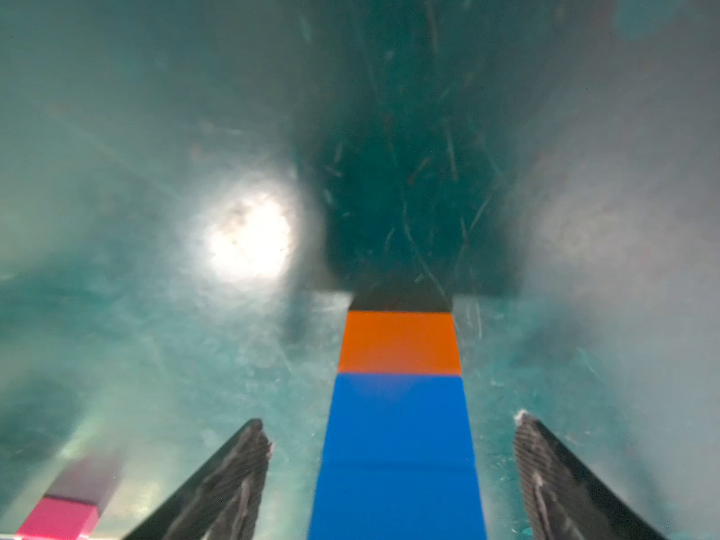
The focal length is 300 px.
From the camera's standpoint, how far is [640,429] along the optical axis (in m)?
0.121

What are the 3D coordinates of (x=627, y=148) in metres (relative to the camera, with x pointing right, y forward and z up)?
(0.056, 0.059, 0.024)

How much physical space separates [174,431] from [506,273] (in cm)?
16.7

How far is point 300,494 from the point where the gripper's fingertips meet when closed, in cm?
13.9

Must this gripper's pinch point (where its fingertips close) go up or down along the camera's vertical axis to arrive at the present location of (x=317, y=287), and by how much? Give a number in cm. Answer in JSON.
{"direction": "up", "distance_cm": 4.5}

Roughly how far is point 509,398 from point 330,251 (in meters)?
0.090

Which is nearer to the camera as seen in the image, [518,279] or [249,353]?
[518,279]

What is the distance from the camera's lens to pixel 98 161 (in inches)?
2.88

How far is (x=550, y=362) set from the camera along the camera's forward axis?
100 millimetres

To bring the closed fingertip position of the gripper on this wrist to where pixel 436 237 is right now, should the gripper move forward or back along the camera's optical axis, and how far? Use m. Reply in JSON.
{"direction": "back", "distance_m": 0.020}

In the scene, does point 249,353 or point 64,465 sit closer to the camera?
point 249,353

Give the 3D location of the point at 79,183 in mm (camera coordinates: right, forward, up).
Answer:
(-67, 77, 19)

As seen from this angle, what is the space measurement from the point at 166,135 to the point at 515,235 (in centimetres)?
8.3

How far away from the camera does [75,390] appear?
138mm

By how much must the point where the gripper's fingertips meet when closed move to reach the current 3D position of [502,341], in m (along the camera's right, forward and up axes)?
(0.040, 0.001, 0.028)

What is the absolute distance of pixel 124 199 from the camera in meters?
0.078

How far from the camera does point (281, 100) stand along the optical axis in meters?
0.061

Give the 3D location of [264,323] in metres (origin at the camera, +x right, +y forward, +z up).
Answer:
(-0.031, 0.101, -0.016)

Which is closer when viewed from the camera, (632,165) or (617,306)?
(632,165)

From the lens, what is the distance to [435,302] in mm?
88

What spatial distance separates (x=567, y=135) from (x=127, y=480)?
0.280 metres

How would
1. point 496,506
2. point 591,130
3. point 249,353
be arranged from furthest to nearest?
1. point 496,506
2. point 249,353
3. point 591,130

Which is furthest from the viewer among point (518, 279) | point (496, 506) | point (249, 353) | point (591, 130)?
point (496, 506)

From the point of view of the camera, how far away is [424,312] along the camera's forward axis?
3.53 inches

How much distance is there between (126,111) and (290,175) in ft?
0.113

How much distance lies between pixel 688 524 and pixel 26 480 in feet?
1.431

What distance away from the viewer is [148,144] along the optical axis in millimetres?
69
